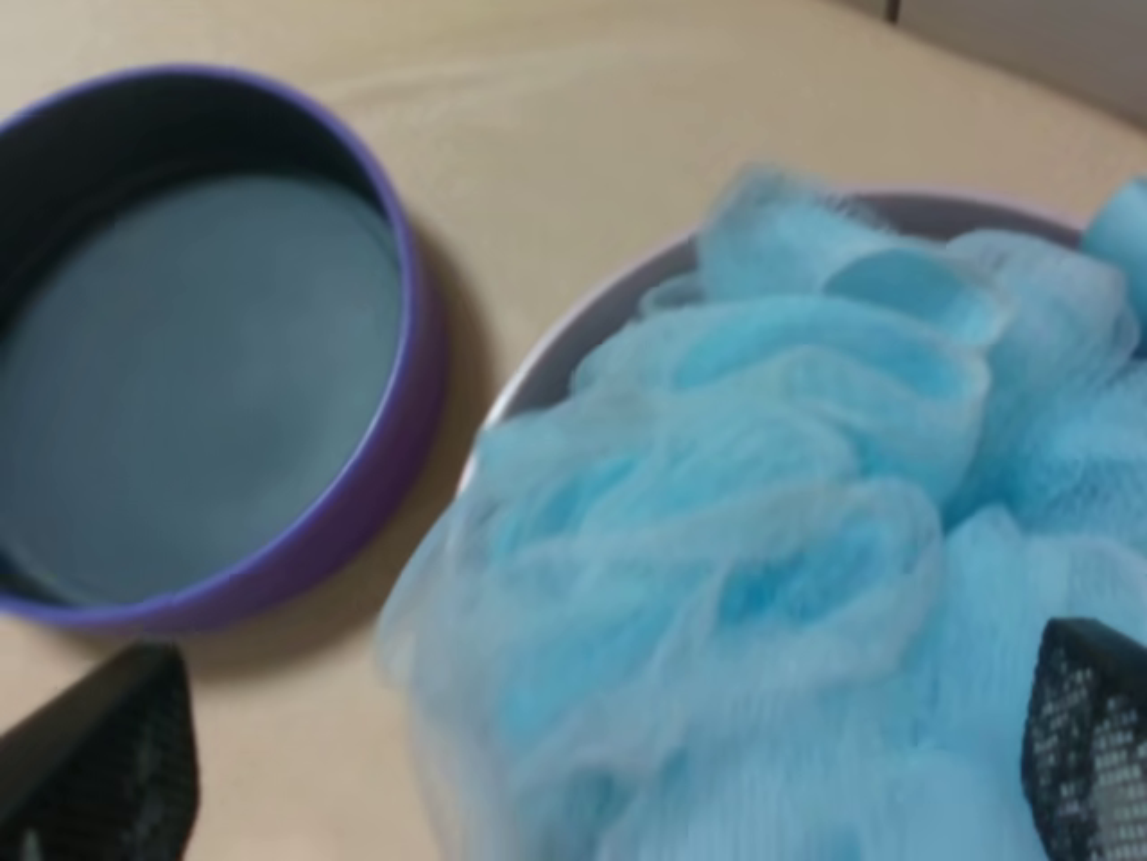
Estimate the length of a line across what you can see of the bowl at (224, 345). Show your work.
Physical size ~ 13.8 cm
Edges: (223, 69), (223, 623)
Size in the image = 623 - 69 = 554 px
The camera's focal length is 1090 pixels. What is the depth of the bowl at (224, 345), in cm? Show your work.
Depth = focal length * physical size / size in the image = 1090 * 13.8 / 554 = 27.2 cm
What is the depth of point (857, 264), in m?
0.201
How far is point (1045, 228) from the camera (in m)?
0.199
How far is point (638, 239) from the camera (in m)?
0.285
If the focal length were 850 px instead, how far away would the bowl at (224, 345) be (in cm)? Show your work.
Depth = focal length * physical size / size in the image = 850 * 13.8 / 554 = 21.2 cm
